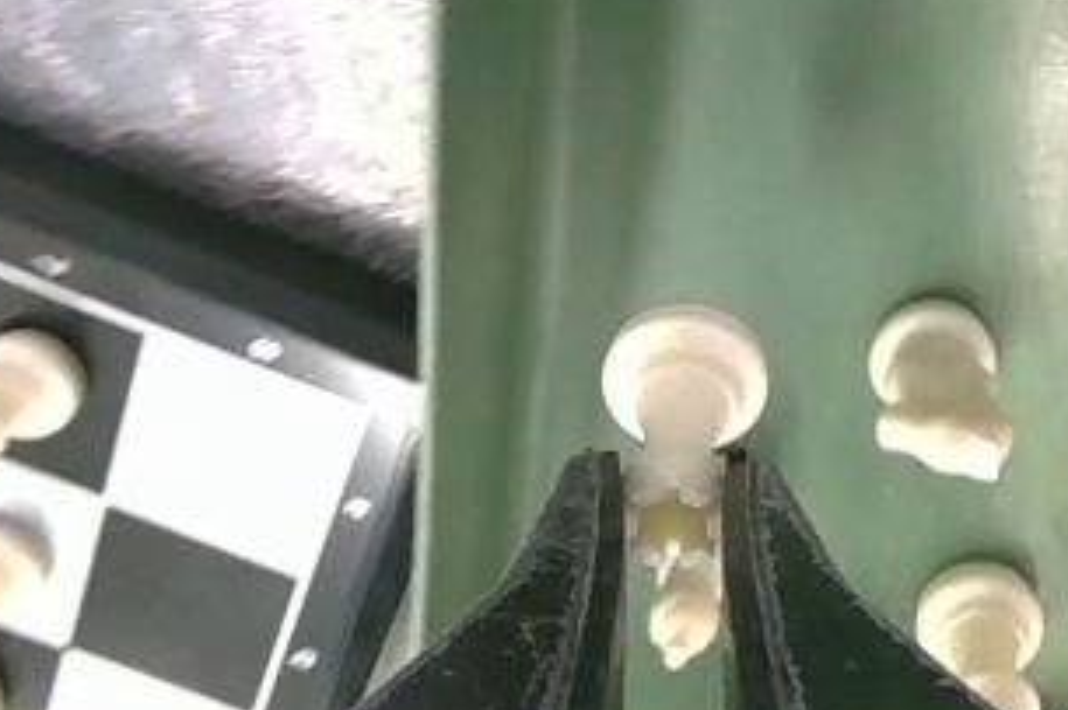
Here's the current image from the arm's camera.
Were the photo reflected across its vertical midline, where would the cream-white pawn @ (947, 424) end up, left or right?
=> Left
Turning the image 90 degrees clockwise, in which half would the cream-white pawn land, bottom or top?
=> Bottom
